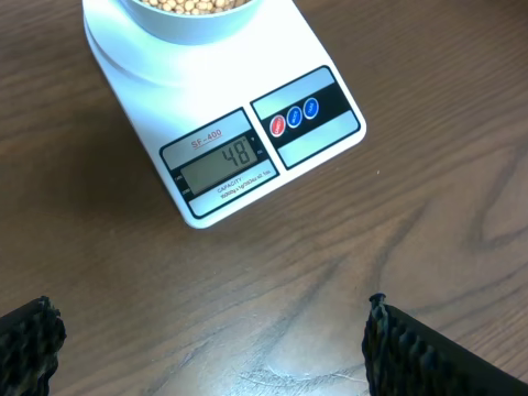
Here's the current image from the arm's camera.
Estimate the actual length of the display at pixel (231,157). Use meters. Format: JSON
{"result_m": 0.051}

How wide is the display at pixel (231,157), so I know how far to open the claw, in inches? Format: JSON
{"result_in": 0.7}

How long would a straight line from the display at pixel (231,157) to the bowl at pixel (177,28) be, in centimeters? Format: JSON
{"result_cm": 8.9}

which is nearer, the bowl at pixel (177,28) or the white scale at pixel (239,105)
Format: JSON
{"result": "bowl"}

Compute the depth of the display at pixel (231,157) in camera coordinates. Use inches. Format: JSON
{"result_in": 9.8}

